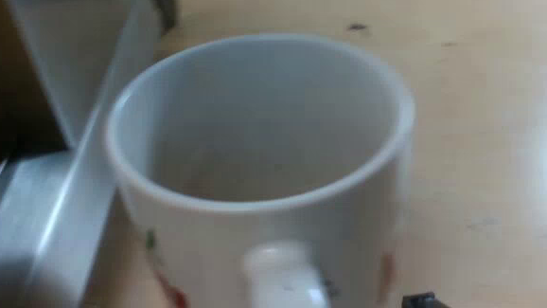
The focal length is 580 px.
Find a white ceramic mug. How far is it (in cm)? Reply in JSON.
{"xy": [257, 148], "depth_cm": 20.5}
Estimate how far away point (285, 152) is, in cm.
20.5
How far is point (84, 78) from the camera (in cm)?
24.2
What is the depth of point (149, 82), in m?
0.17
